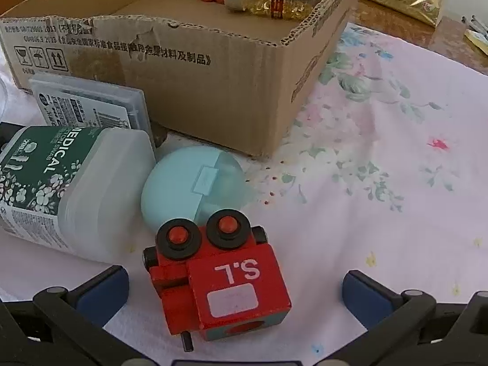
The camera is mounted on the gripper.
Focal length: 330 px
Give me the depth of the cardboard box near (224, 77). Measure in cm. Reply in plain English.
The cardboard box near (224, 77) appears at a camera distance of 16.0 centimetres.
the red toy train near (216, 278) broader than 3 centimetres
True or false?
True
